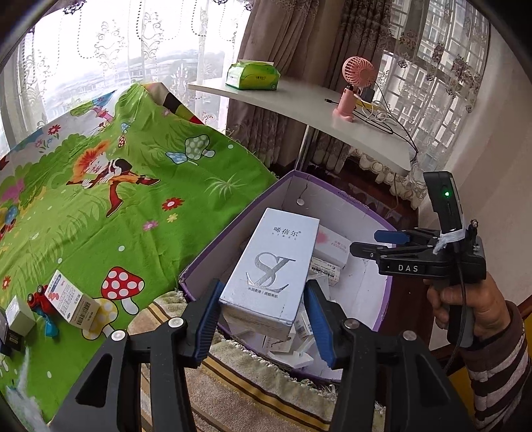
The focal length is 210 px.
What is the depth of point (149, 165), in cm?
34.2
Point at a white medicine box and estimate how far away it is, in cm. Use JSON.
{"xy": [261, 296], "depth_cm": 10.2}
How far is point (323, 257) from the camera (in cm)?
37.9
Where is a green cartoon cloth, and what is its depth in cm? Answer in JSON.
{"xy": [117, 192], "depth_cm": 29.6}
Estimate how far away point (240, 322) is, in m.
0.109
